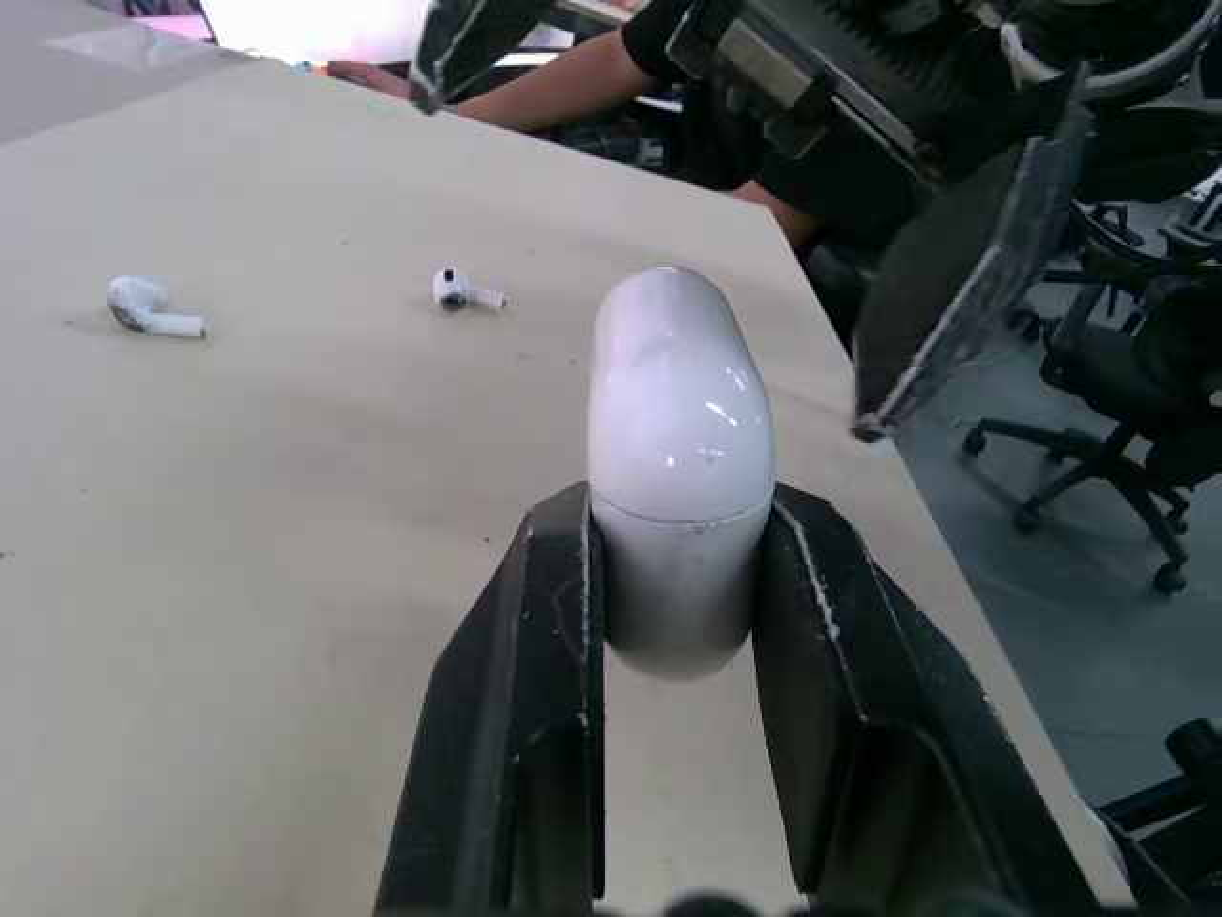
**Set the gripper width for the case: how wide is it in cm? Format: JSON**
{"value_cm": 2.0}

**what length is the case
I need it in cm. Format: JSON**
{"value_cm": 5.1}

